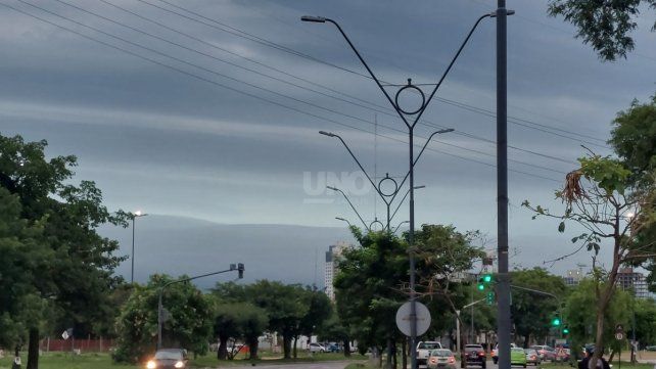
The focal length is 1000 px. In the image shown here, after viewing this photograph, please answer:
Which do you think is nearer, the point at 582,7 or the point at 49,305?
the point at 582,7

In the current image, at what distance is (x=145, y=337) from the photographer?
7756cm

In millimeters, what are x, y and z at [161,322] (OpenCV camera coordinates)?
(-11751, 9762, 71000)

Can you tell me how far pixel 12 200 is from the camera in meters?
42.5

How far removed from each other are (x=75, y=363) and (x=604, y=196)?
216ft

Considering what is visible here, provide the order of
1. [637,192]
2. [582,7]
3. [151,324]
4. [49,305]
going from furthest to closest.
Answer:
[151,324], [49,305], [582,7], [637,192]

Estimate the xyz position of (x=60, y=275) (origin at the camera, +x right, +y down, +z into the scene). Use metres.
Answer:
(-13.55, 4.61, 50.88)

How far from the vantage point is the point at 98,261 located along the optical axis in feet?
178

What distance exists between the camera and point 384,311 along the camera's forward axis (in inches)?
1781

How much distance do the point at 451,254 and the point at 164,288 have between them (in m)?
42.2

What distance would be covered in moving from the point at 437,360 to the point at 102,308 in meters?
19.1

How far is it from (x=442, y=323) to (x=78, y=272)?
18.8m

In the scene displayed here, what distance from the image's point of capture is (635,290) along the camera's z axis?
71938mm

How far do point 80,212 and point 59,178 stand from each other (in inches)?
83.3

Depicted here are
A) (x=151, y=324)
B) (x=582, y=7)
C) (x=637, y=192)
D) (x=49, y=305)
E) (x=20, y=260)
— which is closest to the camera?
(x=637, y=192)

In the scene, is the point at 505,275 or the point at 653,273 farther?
the point at 653,273

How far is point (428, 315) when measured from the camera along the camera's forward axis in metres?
26.5

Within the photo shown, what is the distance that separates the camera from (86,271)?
173 feet

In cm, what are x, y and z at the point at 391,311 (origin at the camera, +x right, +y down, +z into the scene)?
(287, 569, 4503)

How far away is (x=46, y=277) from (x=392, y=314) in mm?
17140

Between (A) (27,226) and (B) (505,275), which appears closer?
(B) (505,275)

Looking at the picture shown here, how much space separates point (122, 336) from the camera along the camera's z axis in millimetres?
79250

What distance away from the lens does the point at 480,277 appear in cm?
4341
